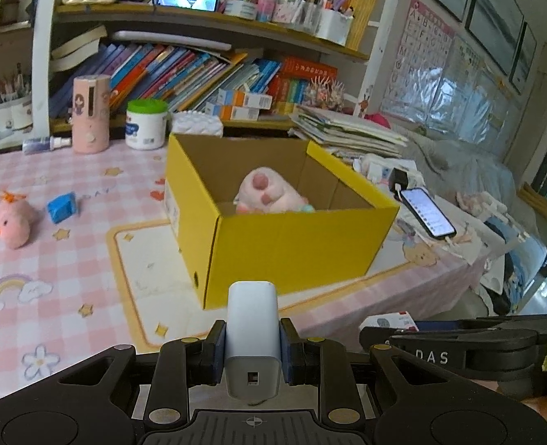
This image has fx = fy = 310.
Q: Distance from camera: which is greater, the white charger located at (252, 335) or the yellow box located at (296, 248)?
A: yellow box
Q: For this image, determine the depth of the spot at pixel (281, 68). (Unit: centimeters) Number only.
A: 87.0
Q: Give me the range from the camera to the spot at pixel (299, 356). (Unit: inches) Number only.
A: 3.9
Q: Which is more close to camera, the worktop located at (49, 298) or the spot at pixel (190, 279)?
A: worktop located at (49, 298)
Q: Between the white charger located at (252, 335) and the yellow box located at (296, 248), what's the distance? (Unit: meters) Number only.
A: 0.190
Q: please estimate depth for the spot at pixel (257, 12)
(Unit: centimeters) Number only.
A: 68.6
